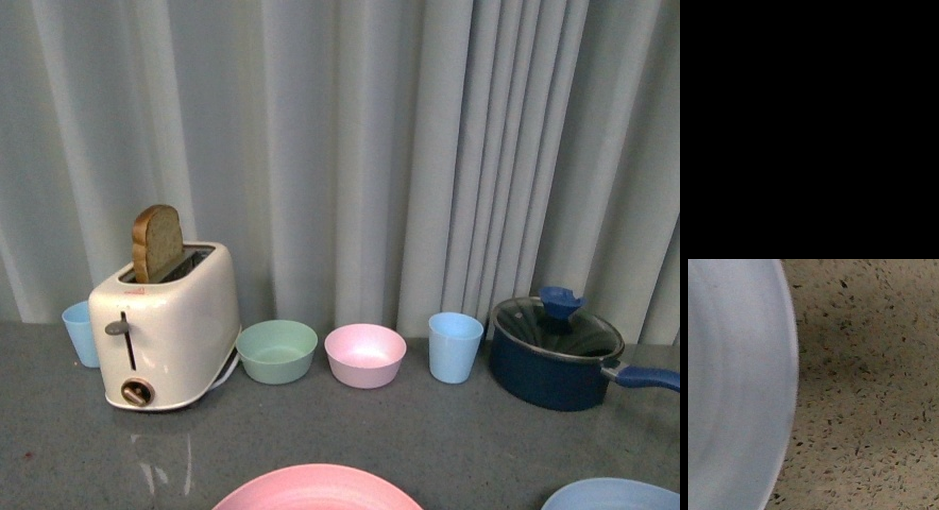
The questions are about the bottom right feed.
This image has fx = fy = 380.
Query: Give me the range from the camera to point (825, 272). [centimetres] No need to be exact. Format: JSON
Result: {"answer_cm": 16}
Query: What's the camera's distance to point (844, 483), in centimetres? No need to be exact. Format: JSON
Result: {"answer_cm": 16}
Query: Let me know whether point (828, 490) is farther from the camera than 10 centimetres. Format: JSON
Result: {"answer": true}
Query: From where the camera sits, does point (717, 375) lie nearer than point (903, 441)? Format: JSON
Result: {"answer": true}
Query: Point (903, 426) is how far from the camera, in centimetres? No need to be exact. Format: JSON
Result: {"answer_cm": 16}
